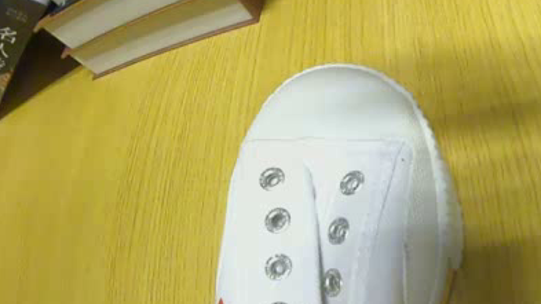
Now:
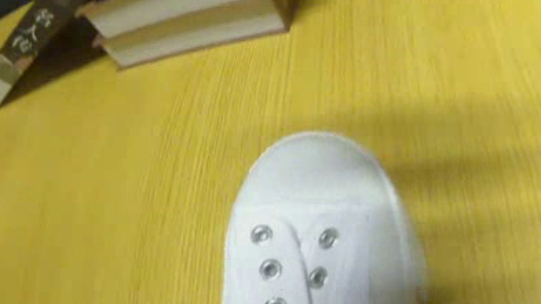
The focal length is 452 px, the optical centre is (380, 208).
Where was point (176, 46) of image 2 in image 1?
[146, 47]
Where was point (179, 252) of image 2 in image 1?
[149, 280]
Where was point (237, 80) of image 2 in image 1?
[205, 81]
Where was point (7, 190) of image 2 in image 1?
[1, 210]
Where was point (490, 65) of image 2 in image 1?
[487, 43]
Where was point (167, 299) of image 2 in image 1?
out of view
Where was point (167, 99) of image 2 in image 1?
[137, 108]
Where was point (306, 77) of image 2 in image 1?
[275, 73]
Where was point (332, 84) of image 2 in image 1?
hidden
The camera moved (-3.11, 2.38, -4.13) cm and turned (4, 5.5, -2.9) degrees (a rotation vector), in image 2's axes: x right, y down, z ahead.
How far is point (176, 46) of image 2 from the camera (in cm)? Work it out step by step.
Same point in image 1: (146, 47)
Lens distortion: too large to triangulate
Depth ≈ 32.3 cm
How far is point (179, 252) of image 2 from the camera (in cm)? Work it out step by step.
Same point in image 1: (149, 280)
Lens distortion: too large to triangulate
Depth ≈ 24.8 cm
